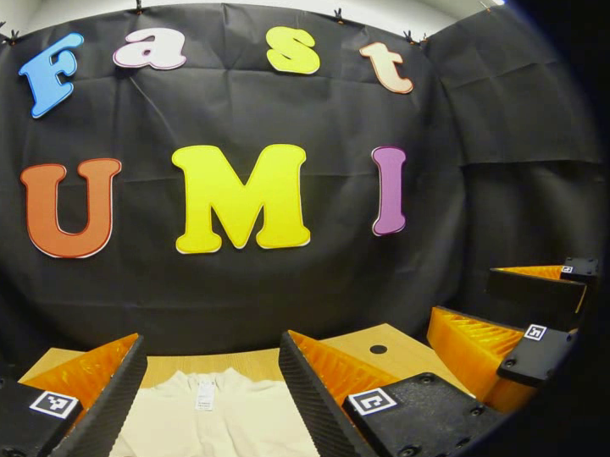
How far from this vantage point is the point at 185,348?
0.603m

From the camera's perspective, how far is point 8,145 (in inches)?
14.68

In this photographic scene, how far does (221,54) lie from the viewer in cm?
61.8

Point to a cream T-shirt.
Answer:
(210,443)

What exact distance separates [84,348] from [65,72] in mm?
953

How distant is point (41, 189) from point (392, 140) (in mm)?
1036

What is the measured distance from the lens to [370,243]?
2.562ft

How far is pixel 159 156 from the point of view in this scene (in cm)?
55.7

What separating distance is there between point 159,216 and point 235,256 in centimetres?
21.5

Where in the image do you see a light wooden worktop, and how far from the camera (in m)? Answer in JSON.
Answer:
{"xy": [354, 342], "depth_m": 0.718}

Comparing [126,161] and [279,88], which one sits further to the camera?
[279,88]

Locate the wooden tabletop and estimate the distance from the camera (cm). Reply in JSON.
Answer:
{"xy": [396, 355], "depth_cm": 62.5}

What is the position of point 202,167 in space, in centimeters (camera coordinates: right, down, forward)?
(-23.5, -16.4, 58.7)

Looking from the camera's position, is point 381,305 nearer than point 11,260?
No

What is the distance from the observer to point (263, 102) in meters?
0.653

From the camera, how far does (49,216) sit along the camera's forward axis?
1.488ft

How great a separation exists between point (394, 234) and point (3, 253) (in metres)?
1.144

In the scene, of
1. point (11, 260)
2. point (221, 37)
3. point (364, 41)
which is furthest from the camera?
point (364, 41)

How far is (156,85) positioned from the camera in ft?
1.788

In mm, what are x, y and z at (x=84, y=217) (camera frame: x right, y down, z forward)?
(-528, -29, 497)
